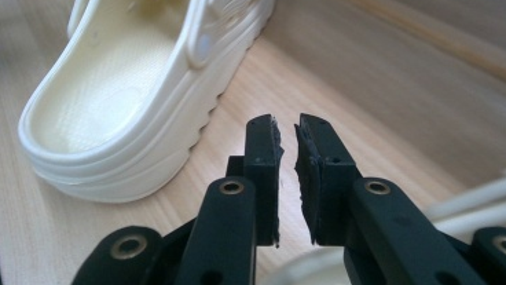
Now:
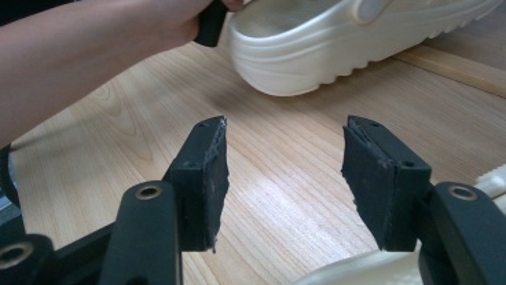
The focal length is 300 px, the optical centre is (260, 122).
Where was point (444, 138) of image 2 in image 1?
[449, 121]
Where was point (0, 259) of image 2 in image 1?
on the gripper
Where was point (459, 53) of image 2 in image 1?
[473, 32]
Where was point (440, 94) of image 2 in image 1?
[449, 74]
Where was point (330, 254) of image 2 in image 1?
hidden
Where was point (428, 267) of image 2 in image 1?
on the gripper
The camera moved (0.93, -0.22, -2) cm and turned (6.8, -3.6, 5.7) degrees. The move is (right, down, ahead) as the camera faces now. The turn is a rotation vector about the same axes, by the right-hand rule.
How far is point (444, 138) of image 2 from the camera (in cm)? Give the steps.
Same point in image 1: (449, 121)
Lens distortion: small
Without the rotation = (449, 121) rotated by (-6.8, 3.6, -5.7) degrees = (478, 137)
Parallax in x = 478 - 444 = 34 px
Pixels from centre = 478 - 260 = 218 px
Depth = (focal length * move right - pixels from centre * move ahead) / parallax = (300 * 0.93 - 218 * (-2)) / 34 = (279 - (-436)) / 34 = 715 / 34 = 21.0 cm
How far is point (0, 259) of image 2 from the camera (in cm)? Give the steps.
Same point in image 1: it moves with the camera, so can't triangulate
Depth ~ 5.1 cm
